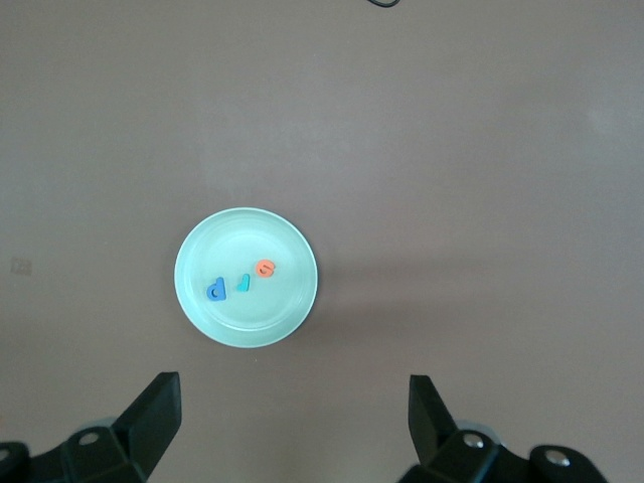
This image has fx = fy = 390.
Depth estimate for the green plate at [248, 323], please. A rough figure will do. 57 centimetres.
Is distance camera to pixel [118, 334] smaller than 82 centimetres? Yes.
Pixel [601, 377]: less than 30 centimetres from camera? No.
